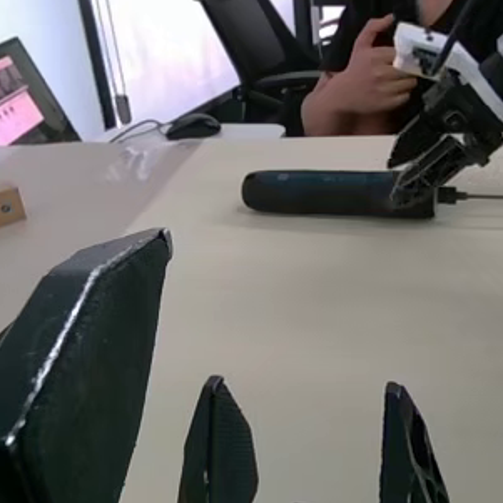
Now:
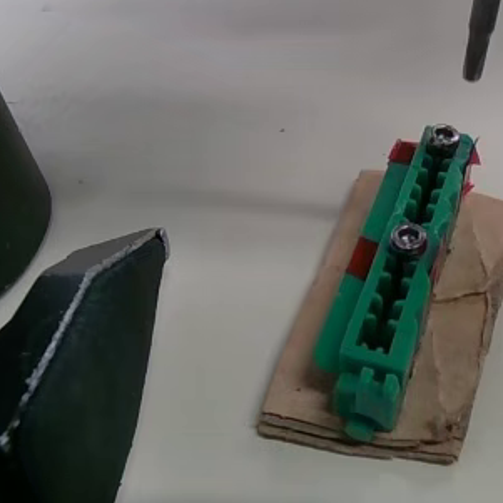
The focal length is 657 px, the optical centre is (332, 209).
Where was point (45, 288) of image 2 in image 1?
on the gripper
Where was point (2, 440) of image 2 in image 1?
on the gripper
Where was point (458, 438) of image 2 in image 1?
out of view
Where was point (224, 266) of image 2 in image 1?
out of view
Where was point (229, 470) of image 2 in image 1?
out of view
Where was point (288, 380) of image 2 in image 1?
out of view
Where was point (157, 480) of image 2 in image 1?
out of view
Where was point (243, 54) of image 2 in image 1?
out of view
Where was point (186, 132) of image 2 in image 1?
out of view
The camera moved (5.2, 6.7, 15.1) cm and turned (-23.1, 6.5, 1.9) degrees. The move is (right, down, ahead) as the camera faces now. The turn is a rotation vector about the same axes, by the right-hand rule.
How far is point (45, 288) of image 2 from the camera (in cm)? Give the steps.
Same point in image 1: it moves with the camera, so can't triangulate
Depth ≈ 7.5 cm
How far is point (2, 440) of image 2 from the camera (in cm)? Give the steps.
Same point in image 1: it moves with the camera, so can't triangulate
Depth ≈ 5.6 cm
